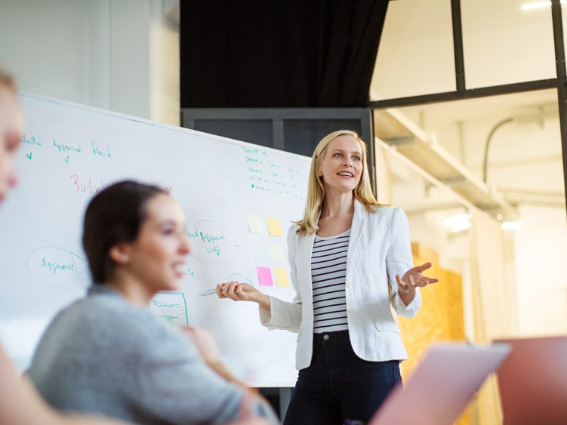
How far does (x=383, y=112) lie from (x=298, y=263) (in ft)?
6.35

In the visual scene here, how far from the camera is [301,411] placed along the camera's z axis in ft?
7.95

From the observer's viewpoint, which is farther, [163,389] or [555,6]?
[555,6]

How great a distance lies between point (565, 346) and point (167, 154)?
2.27 meters

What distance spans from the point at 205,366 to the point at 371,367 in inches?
56.5

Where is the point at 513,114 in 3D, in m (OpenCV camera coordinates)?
(2.04, -0.87, 6.32)

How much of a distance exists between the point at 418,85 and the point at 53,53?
6.51 ft

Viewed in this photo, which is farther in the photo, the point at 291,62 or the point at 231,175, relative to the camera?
the point at 291,62

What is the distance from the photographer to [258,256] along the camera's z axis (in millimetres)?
3318

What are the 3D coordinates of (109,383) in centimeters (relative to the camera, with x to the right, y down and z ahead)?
(-23, 22, 95)

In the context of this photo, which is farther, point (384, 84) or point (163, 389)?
point (384, 84)

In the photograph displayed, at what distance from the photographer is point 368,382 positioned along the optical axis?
234 centimetres

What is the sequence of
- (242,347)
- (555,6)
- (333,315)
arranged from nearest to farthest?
1. (333,315)
2. (242,347)
3. (555,6)

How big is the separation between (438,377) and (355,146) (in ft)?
5.69

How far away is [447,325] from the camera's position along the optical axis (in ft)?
19.9

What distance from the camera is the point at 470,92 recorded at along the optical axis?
13.2 feet

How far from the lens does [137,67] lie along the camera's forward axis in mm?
3890

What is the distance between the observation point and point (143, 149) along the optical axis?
3037mm

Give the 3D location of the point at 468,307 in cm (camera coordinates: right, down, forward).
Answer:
(181, 93, 696)

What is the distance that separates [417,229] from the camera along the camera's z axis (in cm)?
682

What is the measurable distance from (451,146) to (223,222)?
4.05m

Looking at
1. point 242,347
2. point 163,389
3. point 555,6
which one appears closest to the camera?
point 163,389

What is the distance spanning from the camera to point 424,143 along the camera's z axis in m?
5.41
